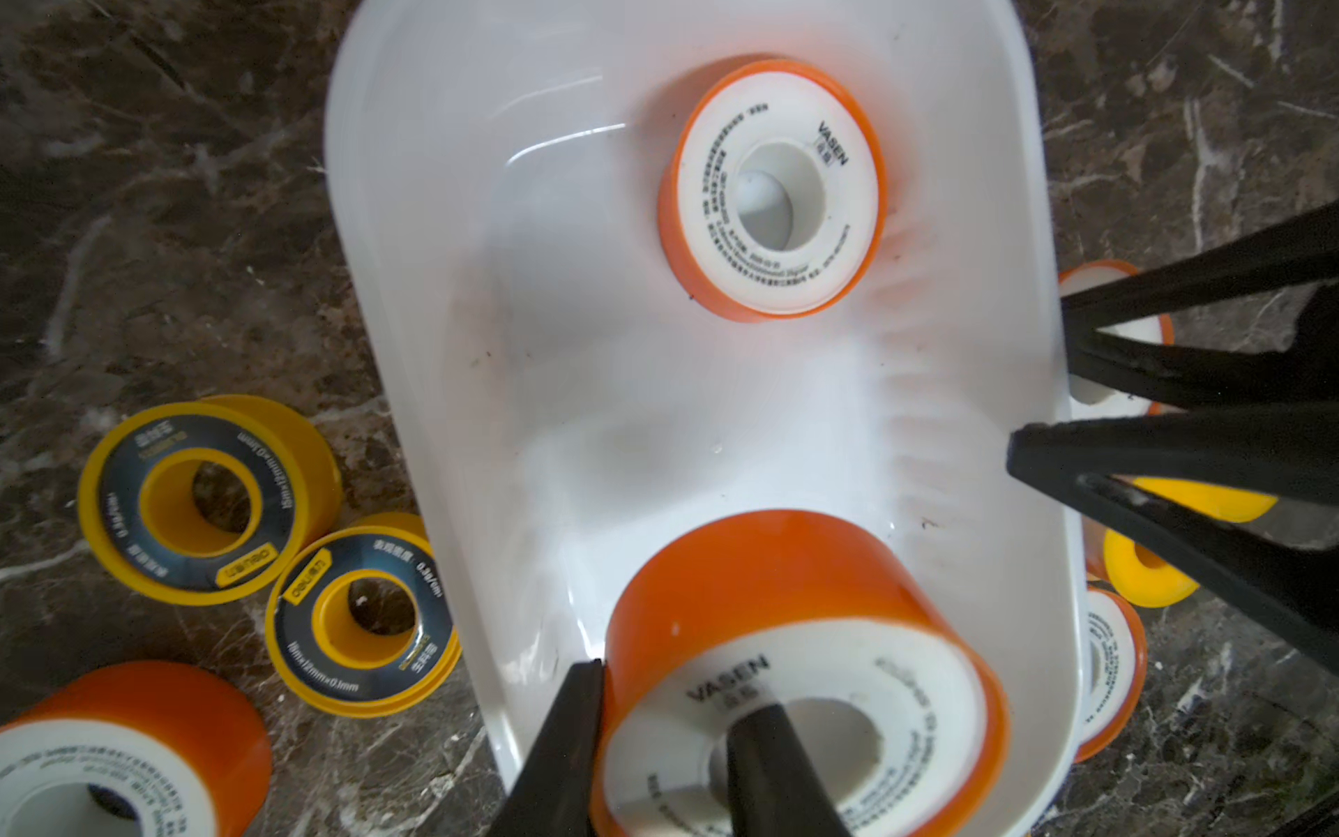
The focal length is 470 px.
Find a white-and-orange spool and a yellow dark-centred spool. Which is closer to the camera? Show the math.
White-and-orange spool: pixel (774, 608), depth ~ 6.9 cm
Yellow dark-centred spool: pixel (188, 562), depth ~ 13.1 cm
Compare the depths: 6.9 < 13.1
Closer to the camera: white-and-orange spool
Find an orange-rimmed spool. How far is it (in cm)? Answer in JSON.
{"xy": [155, 736], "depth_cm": 12.8}
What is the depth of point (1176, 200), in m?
0.212
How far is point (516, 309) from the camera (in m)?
0.158
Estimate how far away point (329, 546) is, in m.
0.138
